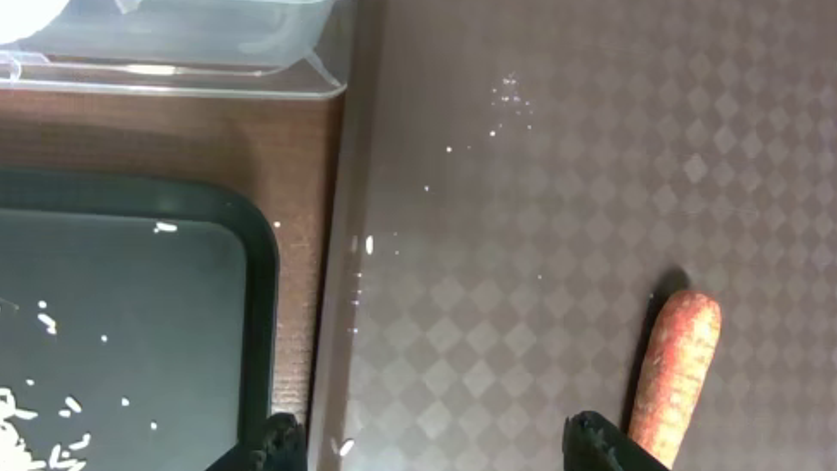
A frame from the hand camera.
Does reaching the carrot-like stick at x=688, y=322 mean moving the hand left or right?

Right.

How far forward, along the gripper's axis, is the carrot-like stick from the tips of the jaws (cm)?

13.4 cm.

